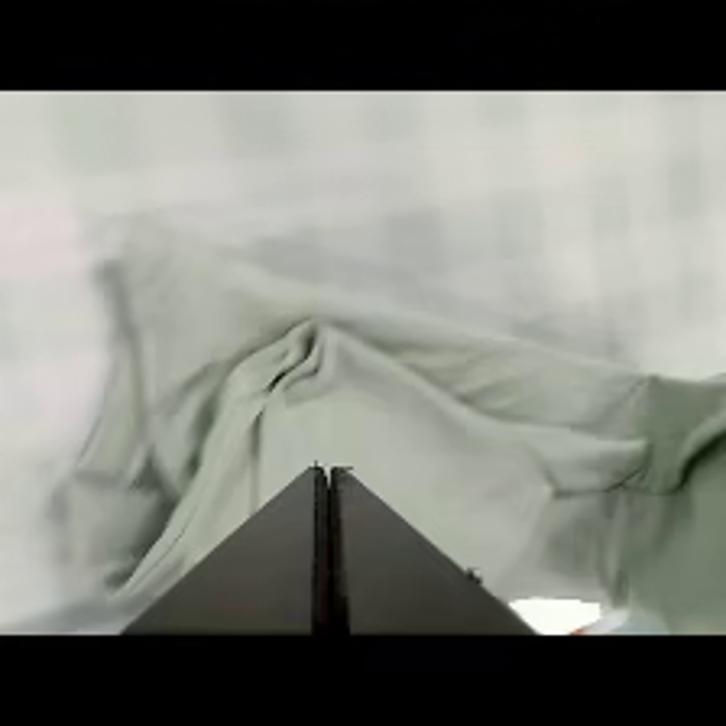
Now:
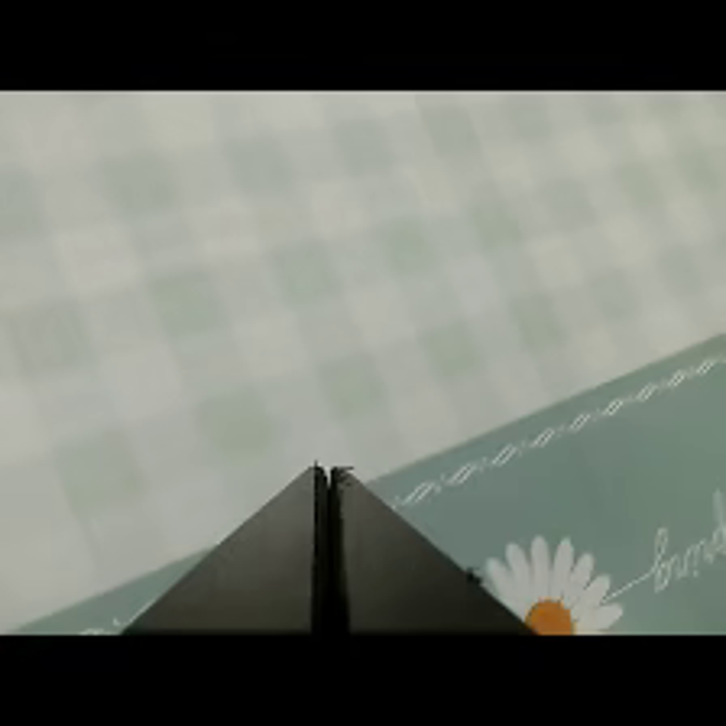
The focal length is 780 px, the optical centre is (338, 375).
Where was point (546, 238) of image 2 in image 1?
[646, 222]
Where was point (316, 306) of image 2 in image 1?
[409, 282]
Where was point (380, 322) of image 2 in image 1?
[470, 305]
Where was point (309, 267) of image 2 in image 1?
[409, 237]
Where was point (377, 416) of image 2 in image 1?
[450, 406]
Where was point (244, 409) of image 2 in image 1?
[323, 393]
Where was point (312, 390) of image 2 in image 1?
[392, 375]
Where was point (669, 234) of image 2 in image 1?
out of view
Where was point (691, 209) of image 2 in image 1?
out of view
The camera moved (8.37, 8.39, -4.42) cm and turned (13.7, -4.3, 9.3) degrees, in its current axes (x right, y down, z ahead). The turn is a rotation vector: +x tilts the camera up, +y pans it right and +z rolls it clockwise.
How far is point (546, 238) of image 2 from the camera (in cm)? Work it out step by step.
Same point in image 1: (646, 222)
Lens distortion: small
With the camera's turn undone = (646, 222) rotated by (-13.7, 4.3, -9.3) degrees = (693, 355)
Disparity in x = 693 - 546 = 147 px
Pixels from centre = 693 - 338 = 355 px
Depth = (focal length · move right - pixels from centre · move ahead) / disparity = (780 · 8.37 - 355 · (-4.42)) / 147 = (6528.6 - (-1569.1)) / 147 = 8097.7 / 147 = 55.1 cm
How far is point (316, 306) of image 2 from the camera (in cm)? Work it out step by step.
Same point in image 1: (409, 282)
Lens distortion: small
With the camera's turn undone = (409, 282) rotated by (-13.7, 4.3, -9.3) degrees = (467, 453)
Disparity in x = 467 - 316 = 151 px
Pixels from centre = 467 - 338 = 129 px
Depth = (focal length · move right - pixels from centre · move ahead) / disparity = (780 · 8.37 - 129 · (-4.42)) / 151 = (6528.6 - (-570.18)) / 151 = 7098.78 / 151 = 47.0 cm
